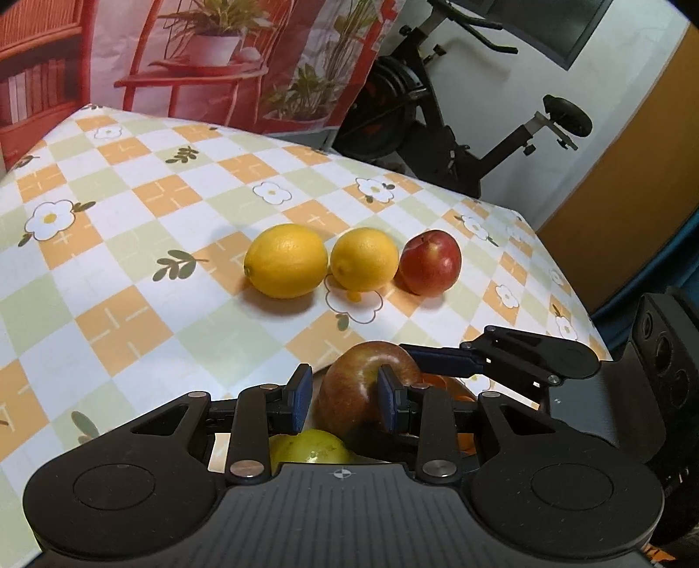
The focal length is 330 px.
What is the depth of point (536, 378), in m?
0.161
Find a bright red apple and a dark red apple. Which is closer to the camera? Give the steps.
Bright red apple: pixel (430, 262), depth ≈ 29.2 cm
Dark red apple: pixel (350, 385), depth ≈ 15.5 cm
Comparison: 15.5 < 29.2
Closer: dark red apple
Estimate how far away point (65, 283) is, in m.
0.180
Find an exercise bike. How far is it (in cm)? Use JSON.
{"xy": [437, 131], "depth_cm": 113.9}
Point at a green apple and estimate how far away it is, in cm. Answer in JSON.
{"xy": [315, 448], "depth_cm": 14.0}
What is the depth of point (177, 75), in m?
0.565
